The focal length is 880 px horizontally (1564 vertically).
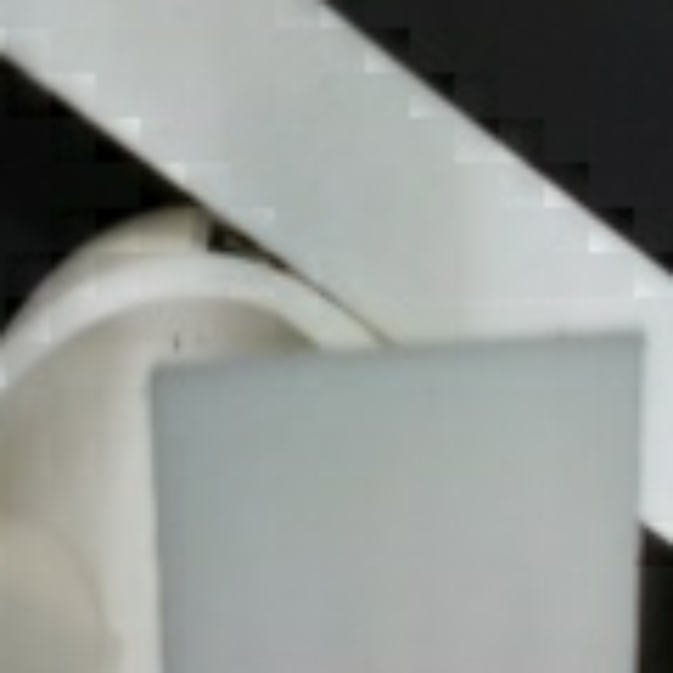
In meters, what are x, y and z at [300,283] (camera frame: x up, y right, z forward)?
(0.004, -0.005, 0.130)

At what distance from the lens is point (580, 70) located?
0.158 meters

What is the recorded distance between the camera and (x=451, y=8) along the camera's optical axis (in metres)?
0.154

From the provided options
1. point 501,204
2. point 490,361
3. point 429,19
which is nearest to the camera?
point 490,361

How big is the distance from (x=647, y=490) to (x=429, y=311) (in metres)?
0.037

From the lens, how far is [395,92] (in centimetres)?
12.5

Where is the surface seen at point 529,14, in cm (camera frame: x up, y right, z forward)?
(3.2, 3.4, 15.6)

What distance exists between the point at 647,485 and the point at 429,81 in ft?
0.174

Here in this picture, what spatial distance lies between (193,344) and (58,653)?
3.5 centimetres

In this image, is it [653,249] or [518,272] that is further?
[653,249]

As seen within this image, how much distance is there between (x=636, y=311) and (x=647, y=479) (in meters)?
0.015

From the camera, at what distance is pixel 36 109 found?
5.85 inches

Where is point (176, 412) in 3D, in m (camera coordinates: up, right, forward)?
(-0.003, -0.013, 0.069)

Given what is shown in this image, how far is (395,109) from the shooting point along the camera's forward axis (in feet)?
0.411

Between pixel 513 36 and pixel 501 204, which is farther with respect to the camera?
pixel 513 36

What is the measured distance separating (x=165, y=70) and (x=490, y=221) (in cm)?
4.8

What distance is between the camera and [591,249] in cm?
13.0

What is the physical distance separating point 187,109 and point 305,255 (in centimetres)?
2.0

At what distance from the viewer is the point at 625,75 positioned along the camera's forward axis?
0.158 m

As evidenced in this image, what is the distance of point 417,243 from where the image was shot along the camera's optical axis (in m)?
0.128

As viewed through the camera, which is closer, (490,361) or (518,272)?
(490,361)

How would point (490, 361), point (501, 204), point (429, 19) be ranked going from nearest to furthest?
point (490, 361) < point (501, 204) < point (429, 19)

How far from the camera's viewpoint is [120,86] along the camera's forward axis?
122 millimetres
